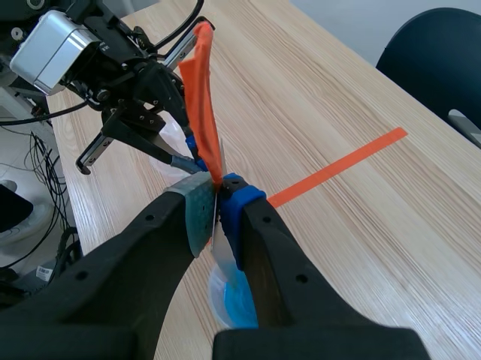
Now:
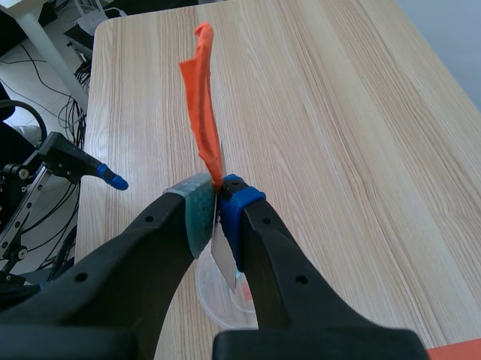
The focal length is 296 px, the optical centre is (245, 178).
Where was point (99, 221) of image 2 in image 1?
[83, 180]
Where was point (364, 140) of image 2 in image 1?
[254, 72]
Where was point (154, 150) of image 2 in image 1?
hidden
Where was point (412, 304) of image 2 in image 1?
[305, 153]
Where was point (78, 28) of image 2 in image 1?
[21, 78]
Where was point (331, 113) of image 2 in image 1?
[228, 63]
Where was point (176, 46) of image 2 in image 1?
hidden
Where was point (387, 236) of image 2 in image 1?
[282, 122]
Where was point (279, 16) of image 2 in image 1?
[176, 13]
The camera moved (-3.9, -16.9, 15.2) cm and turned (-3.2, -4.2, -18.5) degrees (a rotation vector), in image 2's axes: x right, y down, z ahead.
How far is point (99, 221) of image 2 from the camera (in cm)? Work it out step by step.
Match in image 1: (83, 180)
Lens distortion: small
Corrected for the turn = (83, 180) rotated by (3.2, 4.2, 18.5) degrees = (119, 117)
Shift in y = 117 - 221 = -104 px
Pixels from centre = 117 - 178 = -61 px
Depth = (focal length * move down - pixels from centre * move ahead) / shift = (296 * (-16.9) - (-61) * 15.2) / (-104) = (-5002.4 - (-927.2)) / (-104) = -4075.2 / (-104) = 39.2 cm
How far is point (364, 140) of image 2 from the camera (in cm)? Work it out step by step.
Match in image 1: (254, 72)
Lens distortion: small
Corrected for the turn = (254, 72) rotated by (3.2, 4.2, 18.5) degrees = (313, 64)
Shift in y = 64 - 140 = -76 px
Pixels from centre = 64 - 178 = -114 px
Depth = (focal length * move down - pixels from centre * move ahead) / shift = (296 * (-16.9) - (-114) * 15.2) / (-76) = (-5002.4 - (-1732.8)) / (-76) = -3269.6 / (-76) = 43.0 cm
